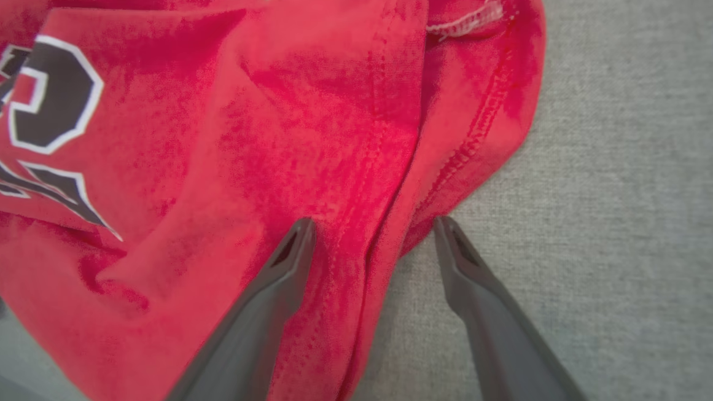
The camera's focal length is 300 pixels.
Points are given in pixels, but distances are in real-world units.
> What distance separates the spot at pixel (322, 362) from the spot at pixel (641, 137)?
12 centimeters.
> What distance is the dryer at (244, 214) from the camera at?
I don't see the dryer anywhere in the frame.
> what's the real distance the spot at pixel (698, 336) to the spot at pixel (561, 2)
12 centimeters.
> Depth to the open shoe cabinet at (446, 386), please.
The camera can't see the open shoe cabinet from here.
